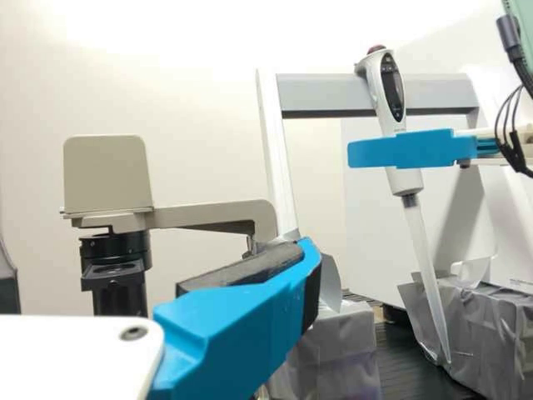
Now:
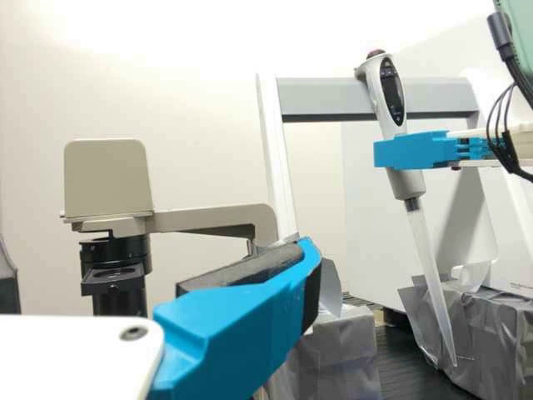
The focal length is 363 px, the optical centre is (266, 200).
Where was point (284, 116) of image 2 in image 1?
[284, 112]
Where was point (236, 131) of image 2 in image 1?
[235, 128]
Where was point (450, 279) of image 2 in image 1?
[449, 275]
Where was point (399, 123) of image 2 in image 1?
[398, 119]
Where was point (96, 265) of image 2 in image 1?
[96, 261]
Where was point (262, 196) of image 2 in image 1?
[262, 193]
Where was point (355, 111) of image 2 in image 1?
[355, 107]
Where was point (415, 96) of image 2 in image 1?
[415, 92]
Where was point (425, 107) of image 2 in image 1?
[425, 103]
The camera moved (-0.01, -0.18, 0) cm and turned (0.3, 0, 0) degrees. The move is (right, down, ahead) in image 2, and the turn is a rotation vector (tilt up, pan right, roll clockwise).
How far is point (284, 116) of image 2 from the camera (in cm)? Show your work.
Same point in image 1: (284, 112)
Lens distortion: small
With the camera's turn undone = (284, 112) rotated by (-0.3, 0, 0) degrees = (284, 114)
Shift in y = 114 - 116 = -2 px, too small to triangulate
Depth by eye ≈ 42.1 cm
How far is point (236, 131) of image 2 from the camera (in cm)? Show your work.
Same point in image 1: (235, 128)
Lens distortion: small
With the camera's turn undone = (235, 128) rotated by (-0.3, 0, 0) degrees = (235, 130)
Shift in x = 235 - 236 = -1 px, too small to triangulate
Depth by eye ≈ 109.2 cm
